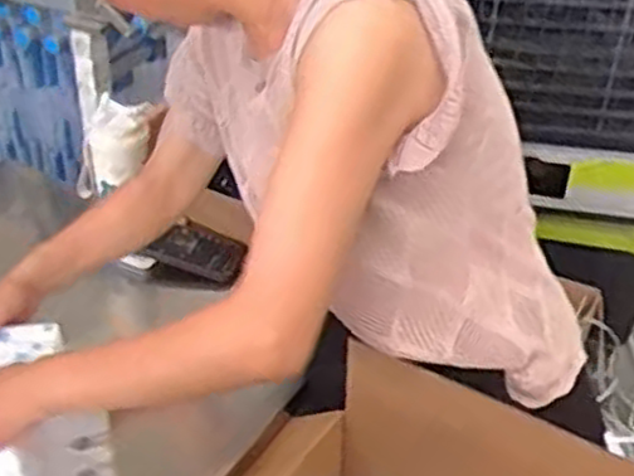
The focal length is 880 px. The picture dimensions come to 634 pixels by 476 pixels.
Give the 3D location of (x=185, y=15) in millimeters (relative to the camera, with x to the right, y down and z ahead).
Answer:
(-126, -211, 841)

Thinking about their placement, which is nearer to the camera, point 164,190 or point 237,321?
point 237,321

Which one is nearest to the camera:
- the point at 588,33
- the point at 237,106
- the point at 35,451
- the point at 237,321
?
the point at 237,321

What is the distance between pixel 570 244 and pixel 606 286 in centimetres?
16.1

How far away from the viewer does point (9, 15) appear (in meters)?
1.714

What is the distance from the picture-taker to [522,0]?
1739 mm

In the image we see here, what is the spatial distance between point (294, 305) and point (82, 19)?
110.1 cm

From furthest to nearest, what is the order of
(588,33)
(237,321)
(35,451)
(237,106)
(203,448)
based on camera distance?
1. (588,33)
2. (203,448)
3. (237,106)
4. (35,451)
5. (237,321)

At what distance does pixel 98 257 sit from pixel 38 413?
1.061 ft

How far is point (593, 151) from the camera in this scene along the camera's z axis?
6.118 feet

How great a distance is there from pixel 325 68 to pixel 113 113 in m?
0.557

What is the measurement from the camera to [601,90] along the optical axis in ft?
5.894

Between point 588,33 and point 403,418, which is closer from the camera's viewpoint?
point 403,418

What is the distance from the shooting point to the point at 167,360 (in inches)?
27.23

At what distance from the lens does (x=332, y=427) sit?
3.281 ft

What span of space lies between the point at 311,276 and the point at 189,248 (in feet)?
1.782

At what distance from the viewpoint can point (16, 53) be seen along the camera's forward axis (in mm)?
1799

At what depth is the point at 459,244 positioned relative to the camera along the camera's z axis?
2.731 feet

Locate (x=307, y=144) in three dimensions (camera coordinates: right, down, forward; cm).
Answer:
(-0.8, -7.4, 70.7)

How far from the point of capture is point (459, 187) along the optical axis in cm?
81.6

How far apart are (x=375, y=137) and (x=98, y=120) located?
57.8 centimetres

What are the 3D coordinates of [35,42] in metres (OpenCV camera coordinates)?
(-0.574, -0.400, 1.769)

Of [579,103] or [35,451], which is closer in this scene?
[35,451]
